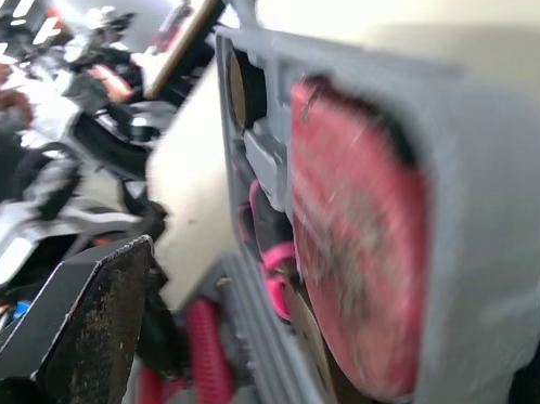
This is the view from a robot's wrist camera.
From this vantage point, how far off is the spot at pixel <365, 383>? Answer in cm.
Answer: 7.2
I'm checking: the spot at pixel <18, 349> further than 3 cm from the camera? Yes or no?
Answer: yes
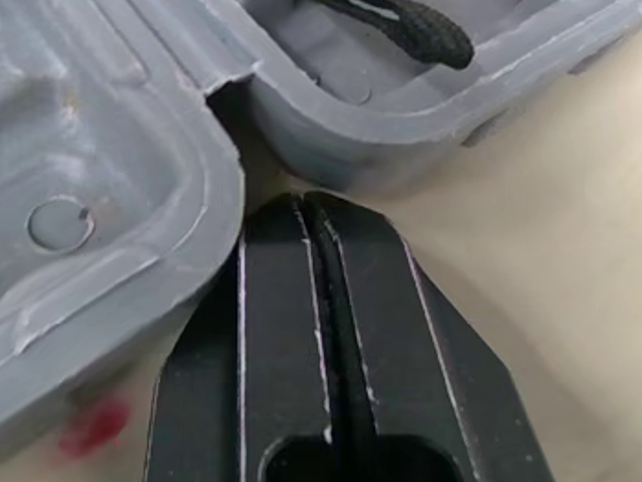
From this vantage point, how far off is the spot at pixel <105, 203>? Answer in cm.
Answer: 8.5
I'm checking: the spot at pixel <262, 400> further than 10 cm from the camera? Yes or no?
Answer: no
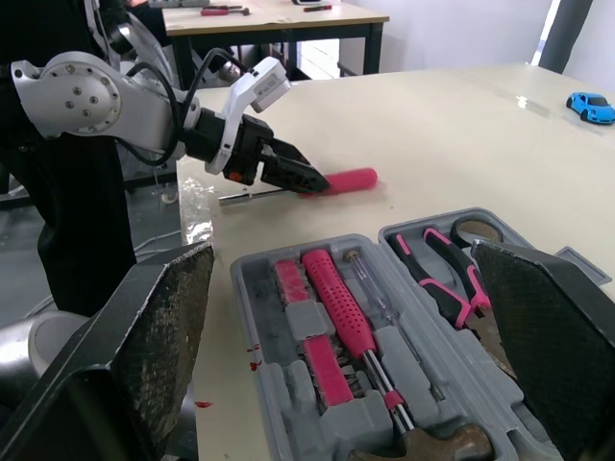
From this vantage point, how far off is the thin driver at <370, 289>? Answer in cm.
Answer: 28.2
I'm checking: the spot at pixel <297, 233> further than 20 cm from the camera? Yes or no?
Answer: yes
